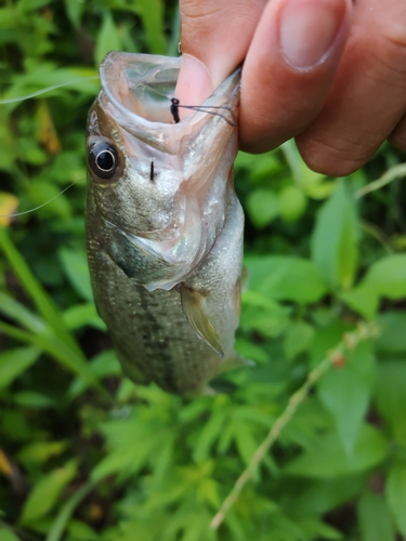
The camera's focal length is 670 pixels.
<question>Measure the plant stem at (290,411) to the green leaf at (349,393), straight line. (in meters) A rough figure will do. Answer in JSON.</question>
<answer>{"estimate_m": 0.03}</answer>
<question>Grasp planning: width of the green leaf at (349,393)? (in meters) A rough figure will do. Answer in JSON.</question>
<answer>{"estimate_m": 0.02}</answer>
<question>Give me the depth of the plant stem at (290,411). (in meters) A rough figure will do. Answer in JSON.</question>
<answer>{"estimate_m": 0.28}</answer>
